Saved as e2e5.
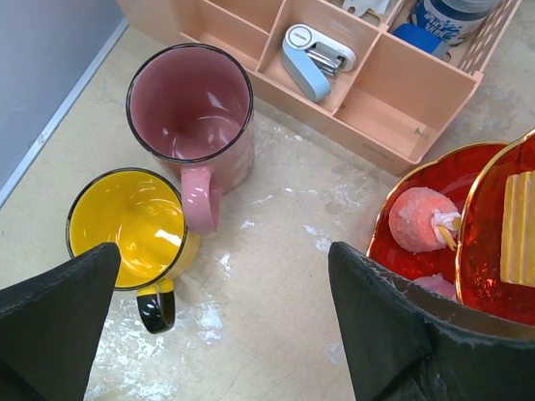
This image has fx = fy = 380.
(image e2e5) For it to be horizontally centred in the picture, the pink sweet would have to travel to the left.
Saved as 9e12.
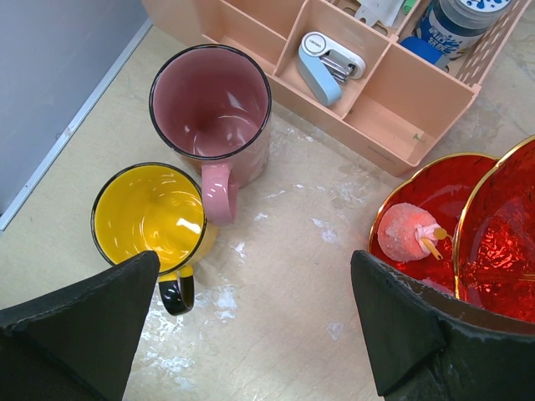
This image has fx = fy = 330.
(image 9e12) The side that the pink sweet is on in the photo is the right.
